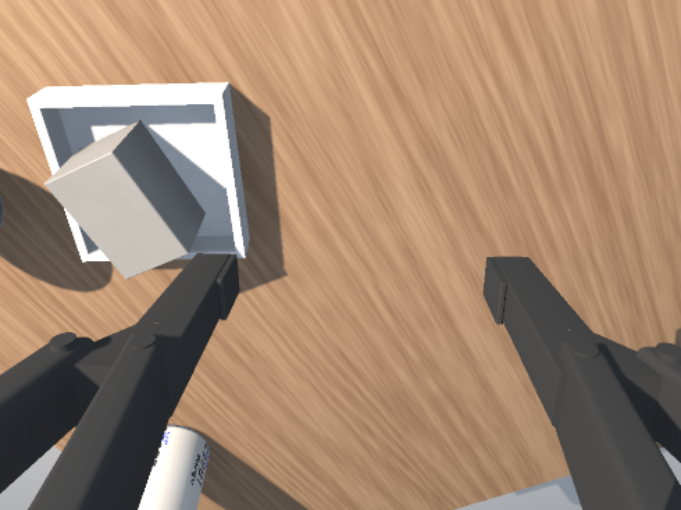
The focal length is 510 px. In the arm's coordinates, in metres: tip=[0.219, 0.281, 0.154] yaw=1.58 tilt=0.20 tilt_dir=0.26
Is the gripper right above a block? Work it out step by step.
Block: pixel (129, 200)
Going straight down, the gripper lands at: (347, 107)
Gap right in the picture ≈ -0.099 m
Gap up in the picture ≈ -0.027 m
Picture right, in the arm's axes = (cos(yaw), sin(yaw)) = (cos(1.58), sin(1.58)) = (-0.009, 1.000)
Picture up, in the arm's axes = (-sin(yaw), cos(yaw)) = (-1.000, -0.009)
Move = gap right × picture right + gap up × picture up = -0.099 × (-0.009, 1.000) + (-0.027) × (-1.000, -0.009) = (0.028, -0.099) m
New position = tip + move = (0.219, 0.281) + (0.028, -0.099) = (0.247, 0.182) m
Distance to move = √(0.028² + (-0.099)²) = 0.103 m
Lined up (within 0.02 m)? 0.103 ≥ 0.02, so no
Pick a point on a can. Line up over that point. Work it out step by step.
Can: pixel (173, 488)
Going straight down, the gripper lands at: (347, 107)
Gap right in the picture ≈ -0.117 m
Gap up in the picture ≈ -0.241 m
Picture right, in the arm's axes = (cos(yaw), sin(yaw)) = (cos(1.58), sin(1.58)) = (-0.009, 1.000)
Picture up, in the arm's axes = (-sin(yaw), cos(yaw)) = (-1.000, -0.009)
Move = gap right × picture right + gap up × picture up = -0.117 × (-0.009, 1.000) + (-0.241) × (-1.000, -0.009) = (0.242, -0.115) m
New position = tip + move = (0.219, 0.281) + (0.242, -0.115) = (0.461, 0.166) m
Distance to move = √(0.242² + (-0.115)²) = 0.268 m
Lined up already (within 0.02 m)? 0.268 ≥ 0.02, so no
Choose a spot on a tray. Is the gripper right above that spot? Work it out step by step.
Tray: pixel (173, 135)
Going straight down, the gripper lands at: (347, 107)
Gap right in the picture ≈ -0.088 m
Gap up in the picture ≈ -0.012 m
Picture right, in the arm's axes = (cos(yaw), sin(yaw)) = (cos(1.58), sin(1.58)) = (-0.009, 1.000)
Picture up, in the arm's axes = (-sin(yaw), cos(yaw)) = (-1.000, -0.009)
Move = gap right × picture right + gap up × picture up = -0.088 × (-0.009, 1.000) + (-0.012) × (-1.000, -0.009) = (0.013, -0.088) m
New position = tip + move = (0.219, 0.281) + (0.013, -0.088) = (0.232, 0.193) m
Distance to move = √(0.013² + (-0.088)²) = 0.089 m
Lined up (within 0.02 m)? 0.089 ≥ 0.02, so no
